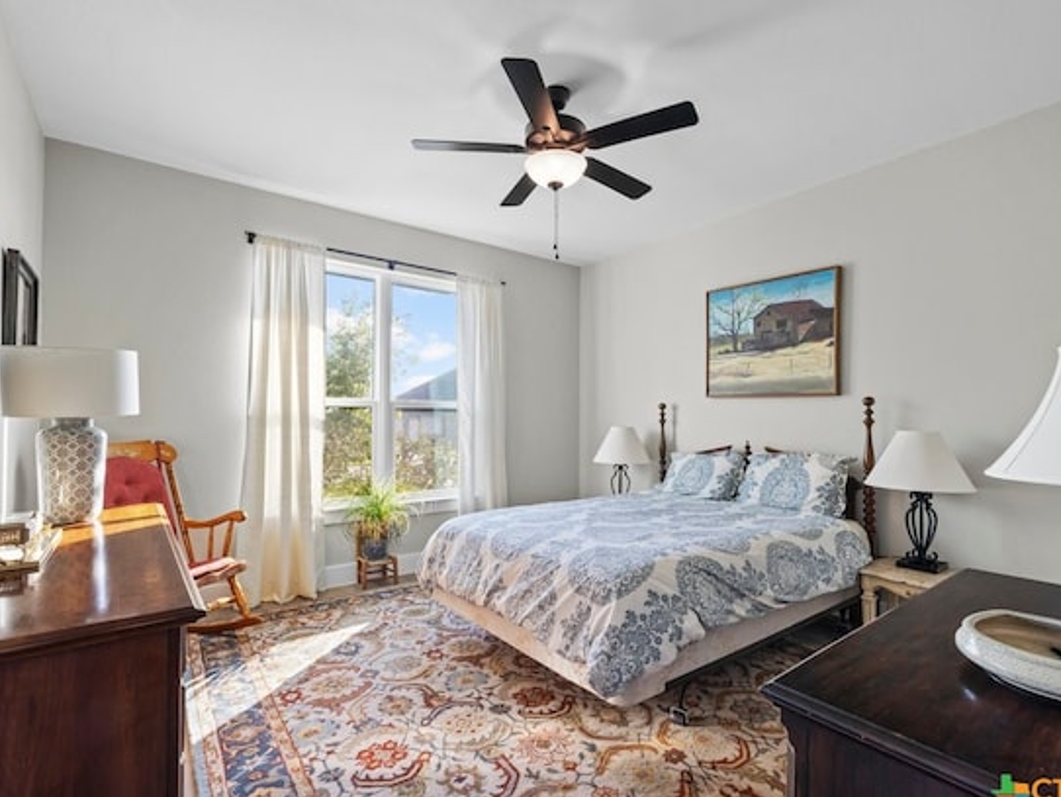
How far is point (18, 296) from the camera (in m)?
2.233
